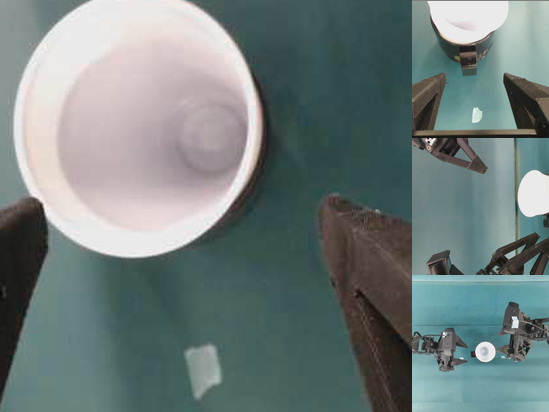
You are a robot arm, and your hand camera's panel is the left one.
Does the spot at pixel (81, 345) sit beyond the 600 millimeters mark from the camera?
Nope
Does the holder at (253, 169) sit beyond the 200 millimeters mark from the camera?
Yep
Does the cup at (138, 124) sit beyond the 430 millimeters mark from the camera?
Nope
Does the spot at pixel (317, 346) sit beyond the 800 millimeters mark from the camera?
Nope
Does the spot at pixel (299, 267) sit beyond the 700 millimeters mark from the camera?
Nope
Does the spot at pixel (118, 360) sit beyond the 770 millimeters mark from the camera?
Nope
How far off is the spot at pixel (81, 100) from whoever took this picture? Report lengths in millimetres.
284
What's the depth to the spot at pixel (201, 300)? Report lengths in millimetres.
336
